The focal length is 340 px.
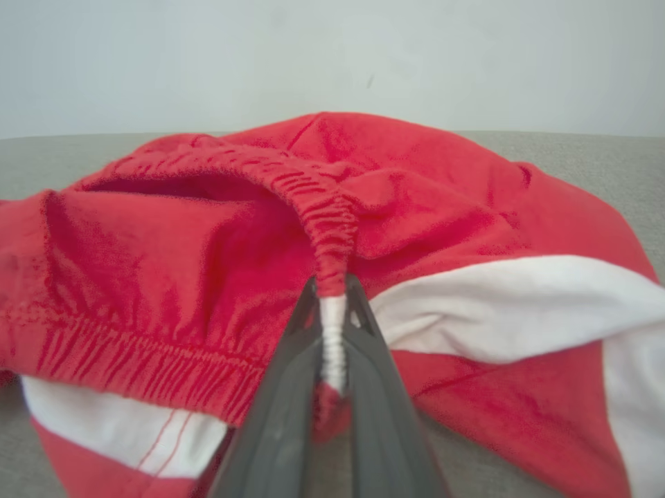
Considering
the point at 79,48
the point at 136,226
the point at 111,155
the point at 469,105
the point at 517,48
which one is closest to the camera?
the point at 136,226

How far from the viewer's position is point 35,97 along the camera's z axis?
1.827ft

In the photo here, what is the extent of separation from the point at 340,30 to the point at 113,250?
0.396 meters

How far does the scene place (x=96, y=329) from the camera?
102mm

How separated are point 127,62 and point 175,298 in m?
0.525

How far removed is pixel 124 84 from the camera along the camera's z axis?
1.670 feet

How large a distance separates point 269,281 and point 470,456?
8.7 cm

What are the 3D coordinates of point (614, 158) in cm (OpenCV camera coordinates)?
(18.1, -5.9, 21.0)

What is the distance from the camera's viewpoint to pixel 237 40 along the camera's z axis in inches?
17.18

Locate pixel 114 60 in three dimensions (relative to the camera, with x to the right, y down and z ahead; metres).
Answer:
(-0.304, -0.264, 0.488)

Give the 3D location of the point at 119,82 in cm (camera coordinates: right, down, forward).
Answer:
(-31.0, -24.2, 50.8)

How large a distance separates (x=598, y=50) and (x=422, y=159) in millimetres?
367

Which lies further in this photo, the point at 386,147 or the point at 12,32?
the point at 12,32

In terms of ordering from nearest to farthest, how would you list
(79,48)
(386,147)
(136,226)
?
1. (136,226)
2. (386,147)
3. (79,48)

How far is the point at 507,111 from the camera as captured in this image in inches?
16.21

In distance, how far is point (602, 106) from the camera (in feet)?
1.254

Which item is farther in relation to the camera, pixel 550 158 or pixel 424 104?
pixel 424 104

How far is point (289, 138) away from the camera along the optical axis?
0.512ft

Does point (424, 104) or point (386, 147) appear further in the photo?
point (424, 104)

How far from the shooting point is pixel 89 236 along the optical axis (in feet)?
0.369

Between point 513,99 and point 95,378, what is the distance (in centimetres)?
47.0

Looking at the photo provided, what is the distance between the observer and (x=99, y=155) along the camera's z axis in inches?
13.11

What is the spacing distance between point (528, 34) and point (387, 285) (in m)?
0.397
